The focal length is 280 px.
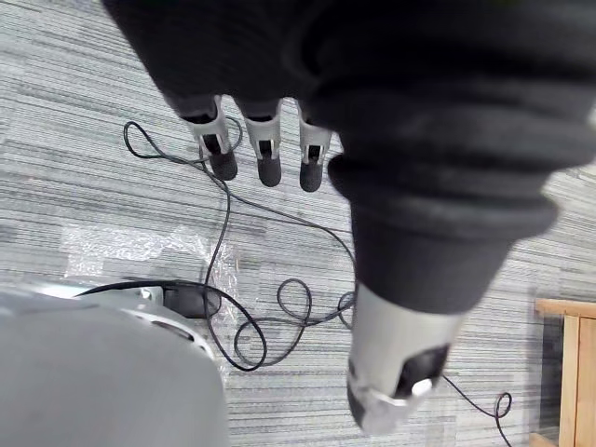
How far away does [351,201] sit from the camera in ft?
0.199

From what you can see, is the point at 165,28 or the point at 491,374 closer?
the point at 165,28

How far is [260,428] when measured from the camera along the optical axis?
60.5 centimetres

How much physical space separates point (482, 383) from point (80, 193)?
3.544ft

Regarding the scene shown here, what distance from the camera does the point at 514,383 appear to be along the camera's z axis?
31.95 inches

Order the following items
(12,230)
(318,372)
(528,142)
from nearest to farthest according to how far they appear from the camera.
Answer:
1. (528,142)
2. (12,230)
3. (318,372)

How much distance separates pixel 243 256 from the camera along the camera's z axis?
62.3 centimetres

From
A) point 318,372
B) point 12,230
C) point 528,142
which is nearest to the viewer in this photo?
point 528,142

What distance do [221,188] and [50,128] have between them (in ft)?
1.063

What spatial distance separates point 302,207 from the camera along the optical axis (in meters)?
0.668

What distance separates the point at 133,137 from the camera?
567mm

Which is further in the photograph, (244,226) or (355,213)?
(244,226)

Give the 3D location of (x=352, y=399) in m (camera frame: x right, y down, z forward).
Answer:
(0.015, 0.050, 0.085)

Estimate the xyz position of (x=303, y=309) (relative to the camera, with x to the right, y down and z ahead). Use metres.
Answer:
(-0.003, 0.179, 0.653)

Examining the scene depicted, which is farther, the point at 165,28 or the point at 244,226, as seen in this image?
the point at 244,226

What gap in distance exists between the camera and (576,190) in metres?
0.927

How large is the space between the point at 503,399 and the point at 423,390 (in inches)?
39.79

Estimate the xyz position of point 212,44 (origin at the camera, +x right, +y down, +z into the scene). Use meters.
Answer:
(-0.021, -0.043, 0.064)

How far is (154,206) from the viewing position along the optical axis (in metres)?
0.574

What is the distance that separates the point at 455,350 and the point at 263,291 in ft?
1.834

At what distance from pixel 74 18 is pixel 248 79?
756 mm

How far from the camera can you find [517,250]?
2.754 feet

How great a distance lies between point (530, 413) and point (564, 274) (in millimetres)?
440
